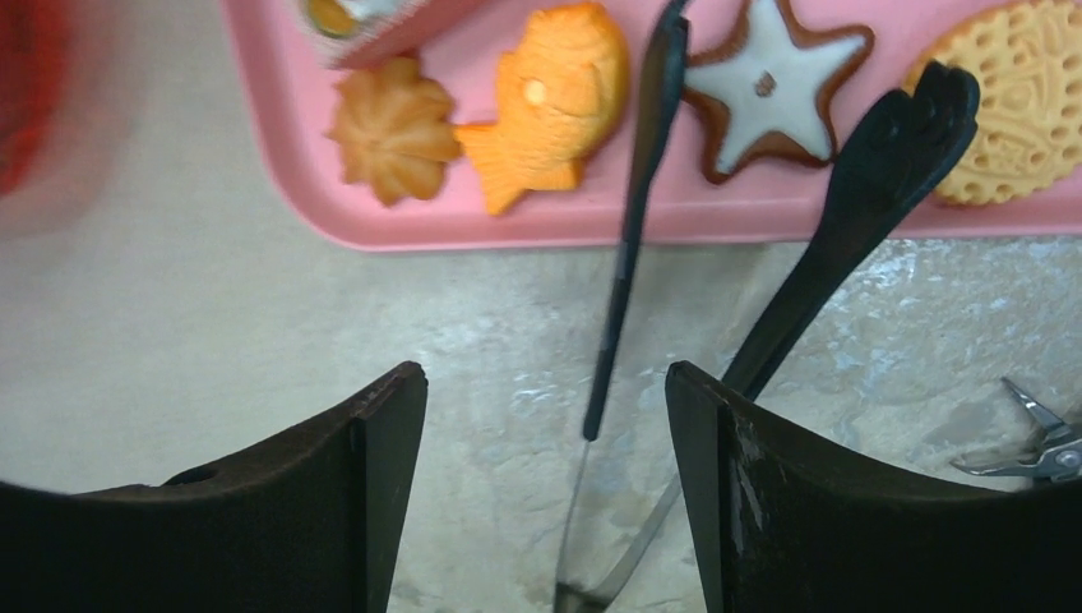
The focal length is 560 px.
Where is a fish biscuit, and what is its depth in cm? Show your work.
Position in the image: (555, 96)
Edge pixels: (496, 75), (599, 146)
Span in pixels = sqrt((599 - 496)^2 + (146 - 75)^2) = 125 px
True span ≈ 3.4 cm
Depth = focal length * true span / span in pixels = 560 * 3.4 / 125 = 15.2 cm
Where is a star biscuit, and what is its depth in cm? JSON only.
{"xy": [766, 70], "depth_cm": 14.0}
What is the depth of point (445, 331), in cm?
20.4
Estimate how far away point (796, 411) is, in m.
0.190
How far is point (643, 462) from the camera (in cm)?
21.1
